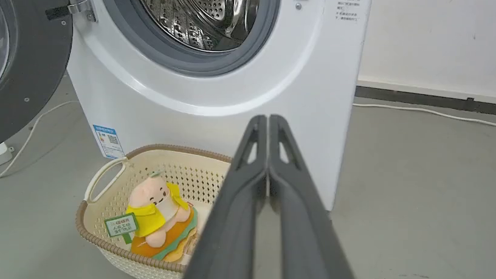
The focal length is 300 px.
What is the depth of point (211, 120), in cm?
59.7
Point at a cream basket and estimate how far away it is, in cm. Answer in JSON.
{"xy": [192, 168], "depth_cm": 64.9}
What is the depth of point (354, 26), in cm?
41.6
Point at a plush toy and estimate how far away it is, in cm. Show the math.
Pixel: (166, 214)
Edge pixels: (127, 208), (195, 225)
Size in the image = sqrt((195 - 127)^2 + (225 - 208)^2) = 70 px
Physical size ≈ 13.9 cm
Distance = focal length * physical size / size in the image = 300 * 13.9 / 70 = 59.6 cm
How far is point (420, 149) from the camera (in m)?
0.847
